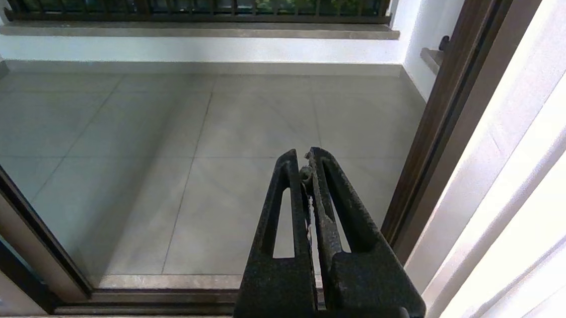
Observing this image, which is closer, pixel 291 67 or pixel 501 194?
pixel 501 194

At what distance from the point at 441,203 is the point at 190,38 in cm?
170.4

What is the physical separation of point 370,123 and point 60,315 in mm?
1393

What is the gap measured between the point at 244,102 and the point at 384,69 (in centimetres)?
81.2

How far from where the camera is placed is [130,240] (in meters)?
1.127

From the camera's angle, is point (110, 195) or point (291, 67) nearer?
point (110, 195)

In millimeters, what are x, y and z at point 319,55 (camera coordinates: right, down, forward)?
(219, -625, 1980)

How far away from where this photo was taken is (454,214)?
65.4cm

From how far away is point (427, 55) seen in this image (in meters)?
1.765

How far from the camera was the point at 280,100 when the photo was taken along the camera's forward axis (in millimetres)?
1644

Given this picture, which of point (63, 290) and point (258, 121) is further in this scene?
point (258, 121)

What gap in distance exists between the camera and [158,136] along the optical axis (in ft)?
4.846

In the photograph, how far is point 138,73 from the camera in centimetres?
182.4

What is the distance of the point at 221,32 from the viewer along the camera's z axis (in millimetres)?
1962

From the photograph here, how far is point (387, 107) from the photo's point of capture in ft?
5.259

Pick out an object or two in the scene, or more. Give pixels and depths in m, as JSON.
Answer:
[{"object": "threshold track", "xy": [156, 295], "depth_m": 0.964}]

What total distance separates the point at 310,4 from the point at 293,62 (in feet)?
1.262

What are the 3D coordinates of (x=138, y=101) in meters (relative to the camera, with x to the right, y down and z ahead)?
(-0.738, -0.295, 1.657)
